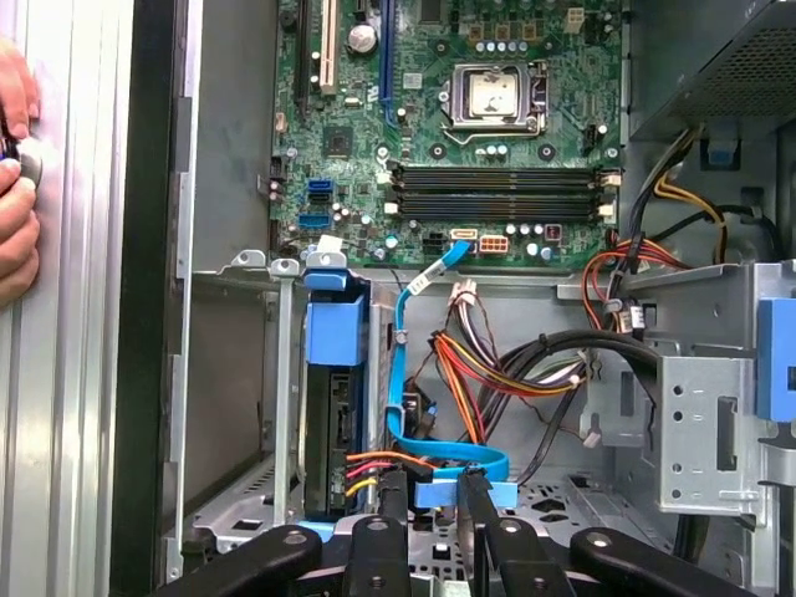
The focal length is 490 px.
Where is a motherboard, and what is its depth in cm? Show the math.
Pixel: (438, 123)
Edge pixels: (275, 130), (619, 135)
Size in the image = sqrt((619 - 275)^2 + (135 - 130)^2) = 344 px
Actual size ≈ 24.4 cm
Distance from the camera = focal length * actual size / size in the image = 490 * 24.4 / 344 = 34.8 cm
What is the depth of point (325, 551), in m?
0.110
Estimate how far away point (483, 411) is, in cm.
29.4
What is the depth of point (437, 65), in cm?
35.1
